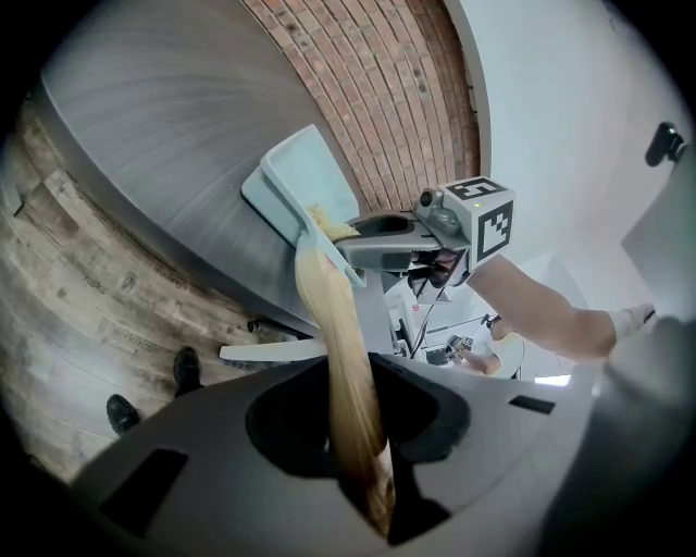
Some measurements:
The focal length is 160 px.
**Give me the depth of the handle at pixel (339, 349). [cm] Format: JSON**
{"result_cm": 8.6}

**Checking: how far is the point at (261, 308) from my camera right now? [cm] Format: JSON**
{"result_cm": 10.3}

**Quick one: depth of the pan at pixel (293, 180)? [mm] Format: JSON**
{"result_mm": 159}

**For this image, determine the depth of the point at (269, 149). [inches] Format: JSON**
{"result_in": 5.2}

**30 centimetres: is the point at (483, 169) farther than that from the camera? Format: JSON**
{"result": true}

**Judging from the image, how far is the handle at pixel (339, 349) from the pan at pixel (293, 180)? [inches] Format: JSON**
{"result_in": 6.8}

